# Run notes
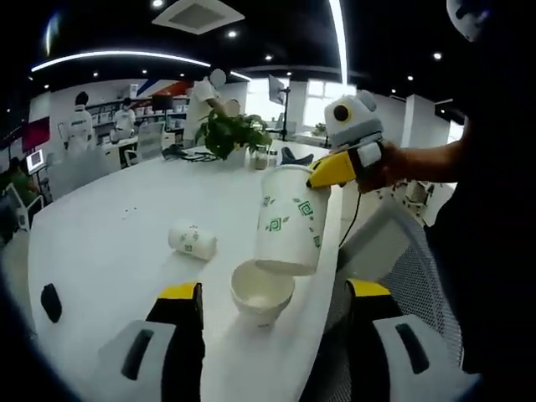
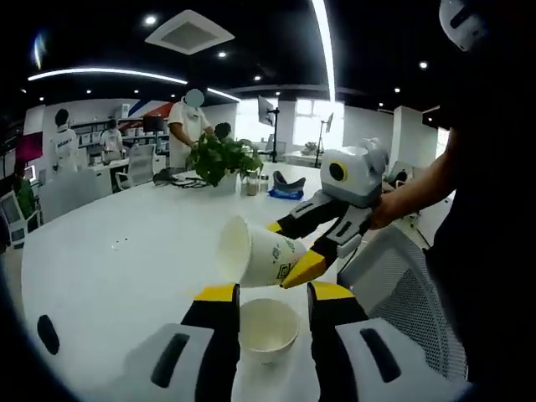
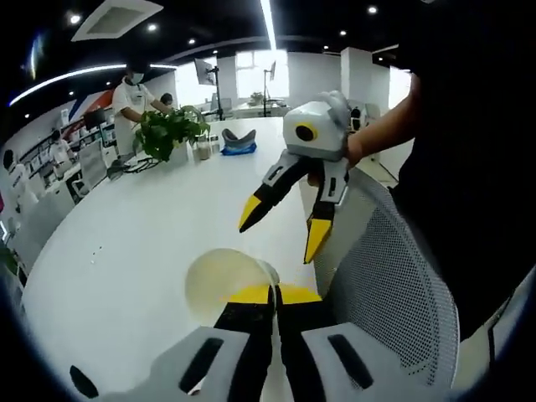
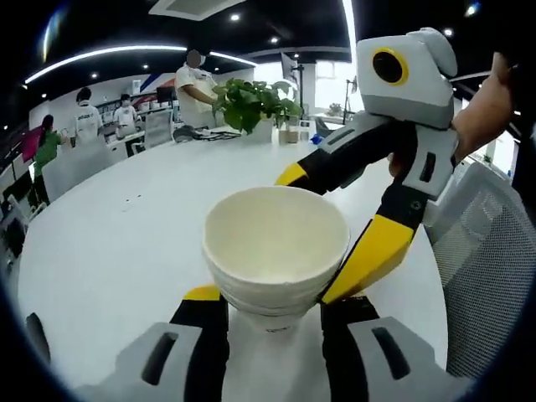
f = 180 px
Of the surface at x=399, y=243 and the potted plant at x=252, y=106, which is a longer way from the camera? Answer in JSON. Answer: {"value": "potted plant at x=252, y=106"}
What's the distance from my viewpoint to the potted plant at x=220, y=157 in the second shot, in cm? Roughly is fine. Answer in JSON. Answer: {"value_cm": 76}
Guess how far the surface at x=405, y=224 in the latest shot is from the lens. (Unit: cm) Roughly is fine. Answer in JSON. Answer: {"value_cm": 6}
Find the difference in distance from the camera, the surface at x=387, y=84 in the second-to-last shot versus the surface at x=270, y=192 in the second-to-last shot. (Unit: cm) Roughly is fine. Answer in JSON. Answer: {"value_cm": 325}
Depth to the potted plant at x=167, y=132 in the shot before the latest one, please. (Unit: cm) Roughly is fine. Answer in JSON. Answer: {"value_cm": 62}
